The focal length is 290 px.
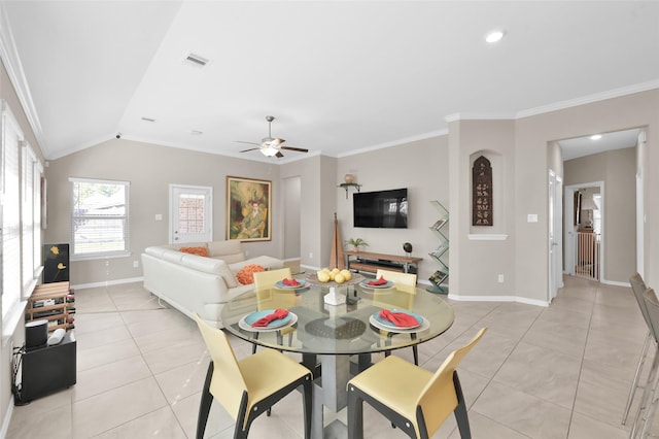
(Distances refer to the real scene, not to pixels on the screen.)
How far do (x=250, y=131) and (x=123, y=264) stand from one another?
3.41m

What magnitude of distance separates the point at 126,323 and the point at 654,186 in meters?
6.25

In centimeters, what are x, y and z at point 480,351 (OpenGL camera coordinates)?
(141, -123, -266)

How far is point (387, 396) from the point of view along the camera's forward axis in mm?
1292

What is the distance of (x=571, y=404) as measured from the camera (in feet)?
6.37

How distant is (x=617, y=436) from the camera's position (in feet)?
5.44

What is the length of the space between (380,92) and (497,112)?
1905mm

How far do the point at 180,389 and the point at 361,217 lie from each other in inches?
184

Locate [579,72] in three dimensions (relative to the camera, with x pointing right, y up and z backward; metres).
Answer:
(2.64, 1.55, -3.02)

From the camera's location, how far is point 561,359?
2543mm

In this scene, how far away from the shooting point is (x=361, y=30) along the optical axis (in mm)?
2350

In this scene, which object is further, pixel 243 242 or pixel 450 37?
pixel 243 242

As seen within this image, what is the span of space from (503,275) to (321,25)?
403cm

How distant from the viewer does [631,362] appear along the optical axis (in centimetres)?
246

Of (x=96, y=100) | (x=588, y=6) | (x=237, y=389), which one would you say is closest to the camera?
(x=237, y=389)

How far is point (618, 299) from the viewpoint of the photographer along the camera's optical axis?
4.32 meters

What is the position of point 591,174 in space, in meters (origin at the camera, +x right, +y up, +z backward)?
(5.23, 0.89, -5.71)

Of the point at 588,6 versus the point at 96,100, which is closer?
the point at 588,6

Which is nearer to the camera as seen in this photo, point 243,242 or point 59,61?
point 59,61

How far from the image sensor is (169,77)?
10.3 feet

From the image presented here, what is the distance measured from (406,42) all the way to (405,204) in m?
3.35

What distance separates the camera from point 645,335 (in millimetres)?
3012

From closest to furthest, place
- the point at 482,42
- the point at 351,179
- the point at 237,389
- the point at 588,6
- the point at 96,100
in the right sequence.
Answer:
the point at 237,389 → the point at 588,6 → the point at 482,42 → the point at 96,100 → the point at 351,179
